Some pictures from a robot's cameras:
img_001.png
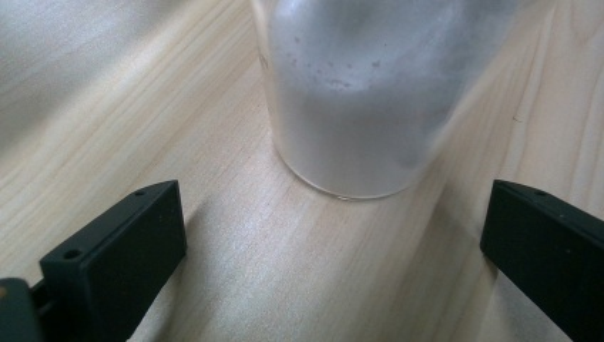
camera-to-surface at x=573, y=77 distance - 14.3 cm
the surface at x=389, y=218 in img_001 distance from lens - 10.3 cm
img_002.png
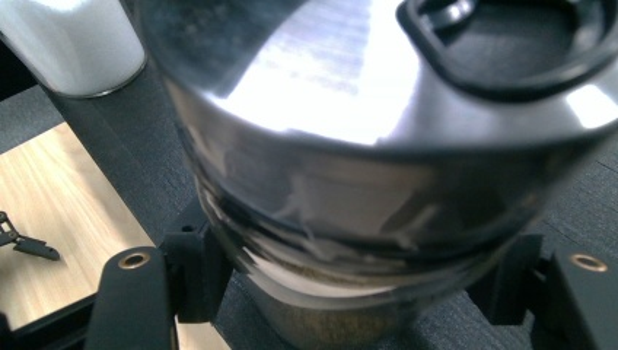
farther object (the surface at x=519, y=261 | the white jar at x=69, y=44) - the white jar at x=69, y=44
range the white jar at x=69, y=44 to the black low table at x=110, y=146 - 5.4 cm
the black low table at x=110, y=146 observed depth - 16.6 cm
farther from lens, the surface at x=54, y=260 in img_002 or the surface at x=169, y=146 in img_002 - the surface at x=54, y=260 in img_002
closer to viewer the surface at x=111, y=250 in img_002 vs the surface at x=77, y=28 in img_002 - the surface at x=77, y=28 in img_002
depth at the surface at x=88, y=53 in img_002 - 16.6 cm
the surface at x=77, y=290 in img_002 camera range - 32.2 cm
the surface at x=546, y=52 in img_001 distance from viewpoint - 15.1 cm
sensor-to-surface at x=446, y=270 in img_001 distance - 10.5 cm
